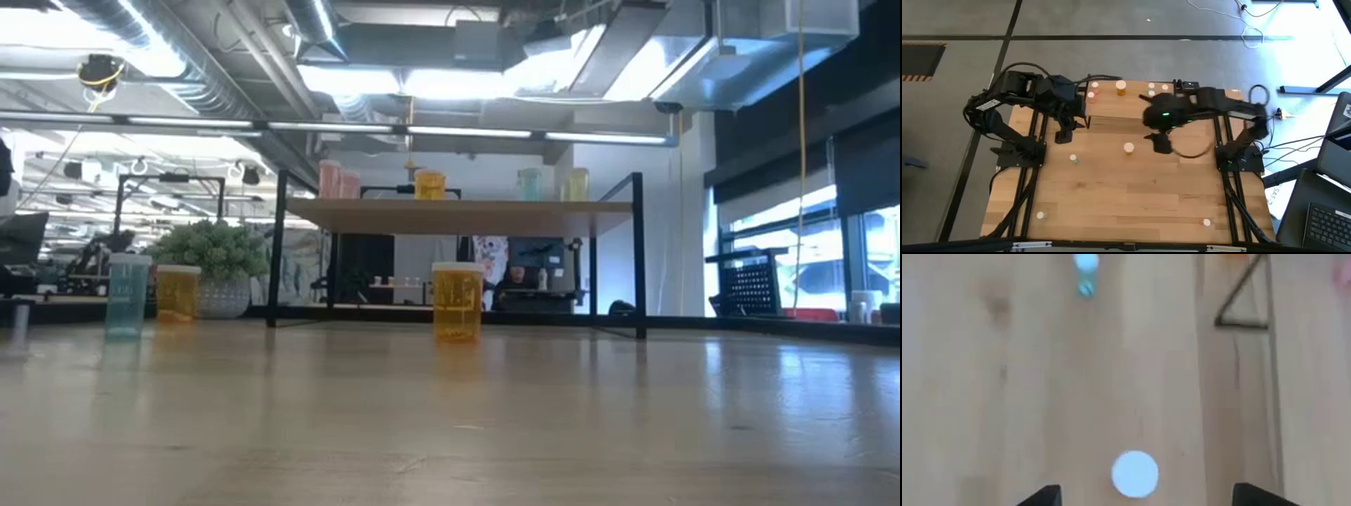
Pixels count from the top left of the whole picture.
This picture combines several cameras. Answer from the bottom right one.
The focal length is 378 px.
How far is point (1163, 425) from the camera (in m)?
0.449
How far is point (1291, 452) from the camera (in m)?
0.296
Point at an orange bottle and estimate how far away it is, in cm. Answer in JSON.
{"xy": [1134, 474], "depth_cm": 37.0}
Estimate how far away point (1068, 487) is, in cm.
42.3
